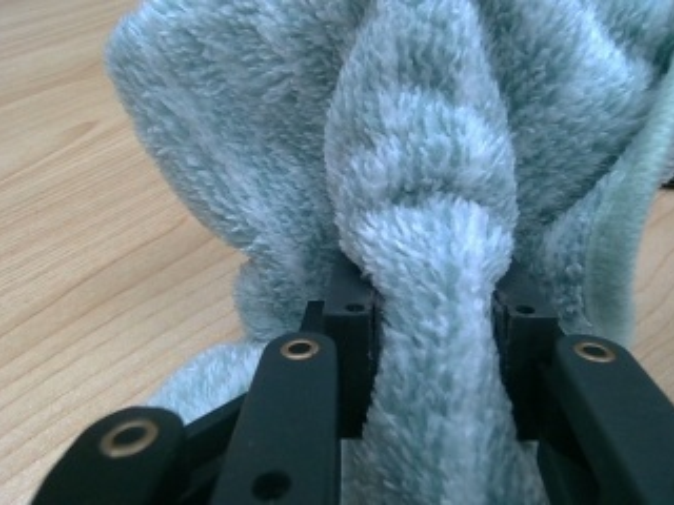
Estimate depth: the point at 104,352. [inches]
5.5 inches.
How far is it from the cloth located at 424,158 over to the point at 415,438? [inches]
1.8 inches.
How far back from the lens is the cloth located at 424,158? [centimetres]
7.7 centimetres.
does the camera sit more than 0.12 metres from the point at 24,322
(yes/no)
Yes.
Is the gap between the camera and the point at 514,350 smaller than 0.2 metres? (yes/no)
Yes.
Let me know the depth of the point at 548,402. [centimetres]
6.9 centimetres.
